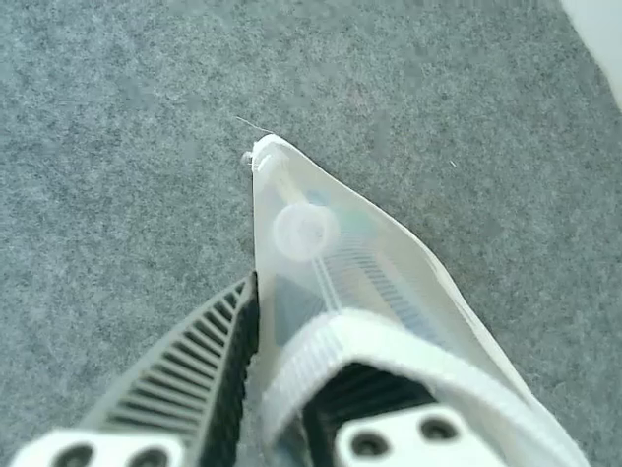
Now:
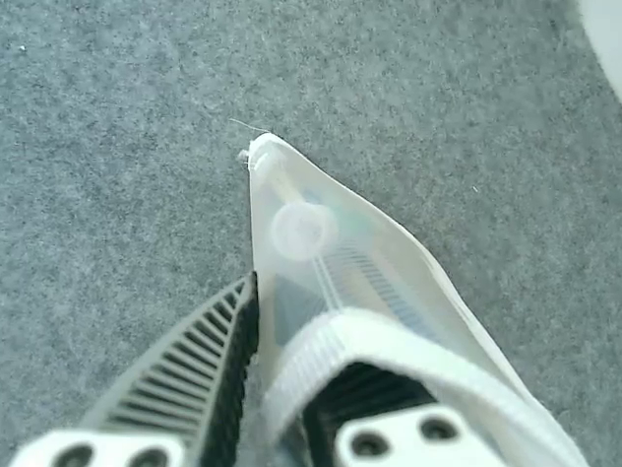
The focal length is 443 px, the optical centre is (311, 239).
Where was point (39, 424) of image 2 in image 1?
[25, 429]
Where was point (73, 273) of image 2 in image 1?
[46, 276]
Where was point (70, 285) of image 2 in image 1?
[44, 288]
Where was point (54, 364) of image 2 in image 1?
[35, 368]
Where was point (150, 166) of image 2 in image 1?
[115, 162]
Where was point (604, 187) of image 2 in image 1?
[587, 152]
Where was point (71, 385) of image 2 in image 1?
[54, 389]
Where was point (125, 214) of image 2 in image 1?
[95, 213]
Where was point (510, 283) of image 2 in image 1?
[495, 257]
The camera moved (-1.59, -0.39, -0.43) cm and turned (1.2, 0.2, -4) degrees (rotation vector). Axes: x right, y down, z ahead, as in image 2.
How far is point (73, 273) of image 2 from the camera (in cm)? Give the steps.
Same point in image 1: (46, 276)
Lens distortion: small
With the camera's turn undone = (46, 276) rotated by (-1.2, -0.2, 4) degrees = (41, 267)
Parallax in x = 41 − 73 = -32 px
Pixels from centre = 41 − 311 = -270 px
Depth = (focal length × move right − pixels from centre × move ahead) / parallax = (443 × (-1.59) − (-270) × (-0.43)) / (-32) = (-704.37 − 116.1) / (-32) = -820.47 / (-32) = 25.6 cm
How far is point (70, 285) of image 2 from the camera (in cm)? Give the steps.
Same point in image 1: (44, 288)
Lens distortion: small
With the camera's turn undone = (44, 288) rotated by (-1.2, -0.2, 4) degrees = (38, 279)
Parallax in x = 38 − 70 = -32 px
Pixels from centre = 38 − 311 = -273 px
Depth = (focal length × move right − pixels from centre × move ahead) / parallax = (443 × (-1.59) − (-273) × (-0.43)) / (-32) = (-704.37 − 117.39) / (-32) = -821.76 / (-32) = 25.7 cm
